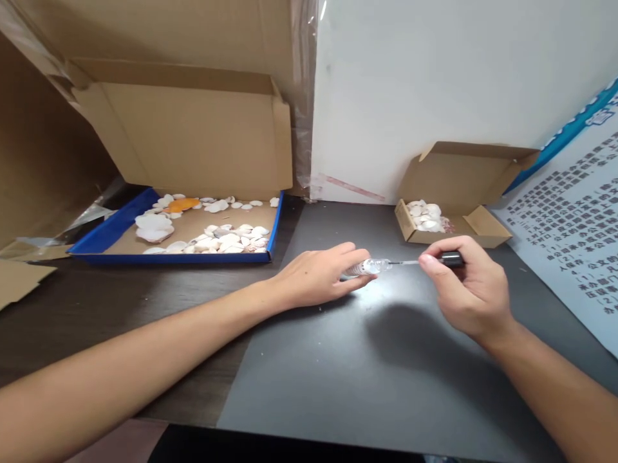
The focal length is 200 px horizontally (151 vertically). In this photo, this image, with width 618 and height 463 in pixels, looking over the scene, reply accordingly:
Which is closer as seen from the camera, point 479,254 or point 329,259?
point 479,254

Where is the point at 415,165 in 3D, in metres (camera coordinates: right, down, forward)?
(0.195, -0.161, 0.354)

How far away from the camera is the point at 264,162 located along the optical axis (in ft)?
1.306

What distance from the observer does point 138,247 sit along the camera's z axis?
0.346 metres

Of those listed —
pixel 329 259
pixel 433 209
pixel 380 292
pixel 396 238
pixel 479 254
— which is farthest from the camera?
pixel 396 238

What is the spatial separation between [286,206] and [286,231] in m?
0.102

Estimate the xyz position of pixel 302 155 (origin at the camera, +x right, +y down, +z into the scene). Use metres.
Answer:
(-0.011, -0.183, 0.369)

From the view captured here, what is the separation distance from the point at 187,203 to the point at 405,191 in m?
0.445

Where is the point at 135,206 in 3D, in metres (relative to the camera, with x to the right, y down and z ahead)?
(-0.329, -0.063, 0.416)

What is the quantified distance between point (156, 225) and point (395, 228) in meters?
0.437

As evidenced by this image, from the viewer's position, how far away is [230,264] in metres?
0.324

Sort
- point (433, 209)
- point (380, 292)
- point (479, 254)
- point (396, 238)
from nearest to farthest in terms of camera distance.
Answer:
point (479, 254)
point (380, 292)
point (433, 209)
point (396, 238)

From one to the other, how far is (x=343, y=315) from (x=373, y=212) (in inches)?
11.28

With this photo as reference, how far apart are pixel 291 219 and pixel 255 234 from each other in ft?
0.286

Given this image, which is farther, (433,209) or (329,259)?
(433,209)

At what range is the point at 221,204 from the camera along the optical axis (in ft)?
1.410

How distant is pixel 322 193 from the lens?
441 mm

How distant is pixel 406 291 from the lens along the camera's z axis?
0.277 metres

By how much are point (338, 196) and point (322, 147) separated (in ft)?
0.445

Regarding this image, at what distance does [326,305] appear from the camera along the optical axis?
267mm

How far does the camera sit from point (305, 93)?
28.9cm

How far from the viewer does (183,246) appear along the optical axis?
33.9cm
